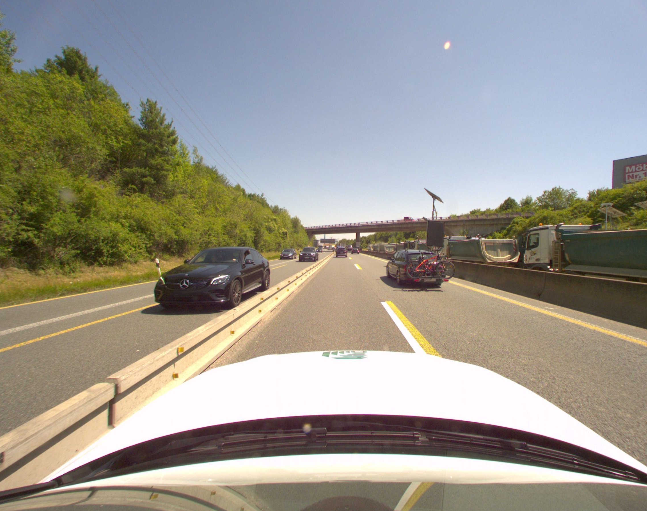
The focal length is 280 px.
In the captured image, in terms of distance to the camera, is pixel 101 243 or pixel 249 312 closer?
pixel 249 312

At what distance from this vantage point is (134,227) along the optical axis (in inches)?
741

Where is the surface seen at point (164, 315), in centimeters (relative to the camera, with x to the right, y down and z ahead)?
(-362, 135, 671)

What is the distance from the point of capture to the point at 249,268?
8.46 m

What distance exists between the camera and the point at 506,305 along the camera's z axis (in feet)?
22.7

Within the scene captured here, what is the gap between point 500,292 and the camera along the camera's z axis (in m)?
8.90

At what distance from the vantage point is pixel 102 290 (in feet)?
35.5

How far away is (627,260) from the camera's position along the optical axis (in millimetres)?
8504

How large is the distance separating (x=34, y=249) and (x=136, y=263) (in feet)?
15.9

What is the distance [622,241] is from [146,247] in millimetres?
24132

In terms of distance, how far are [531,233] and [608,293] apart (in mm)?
8520

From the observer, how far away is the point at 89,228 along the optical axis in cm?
1365

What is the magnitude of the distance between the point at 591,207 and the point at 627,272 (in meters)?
46.5

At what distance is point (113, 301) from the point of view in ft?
27.9

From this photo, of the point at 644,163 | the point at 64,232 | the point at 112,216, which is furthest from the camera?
the point at 644,163

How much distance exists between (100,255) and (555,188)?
3188 inches

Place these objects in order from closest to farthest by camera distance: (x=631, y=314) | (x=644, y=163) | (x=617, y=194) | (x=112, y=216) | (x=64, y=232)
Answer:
1. (x=631, y=314)
2. (x=64, y=232)
3. (x=112, y=216)
4. (x=617, y=194)
5. (x=644, y=163)

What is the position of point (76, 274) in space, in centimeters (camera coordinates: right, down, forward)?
(-1116, 84, 1343)

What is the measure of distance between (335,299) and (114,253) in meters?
14.3

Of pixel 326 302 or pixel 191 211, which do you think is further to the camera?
pixel 191 211

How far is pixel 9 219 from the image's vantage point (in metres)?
12.4

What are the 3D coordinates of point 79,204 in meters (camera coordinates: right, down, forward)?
(-12.46, -2.63, 15.09)

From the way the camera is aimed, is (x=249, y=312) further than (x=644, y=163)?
No
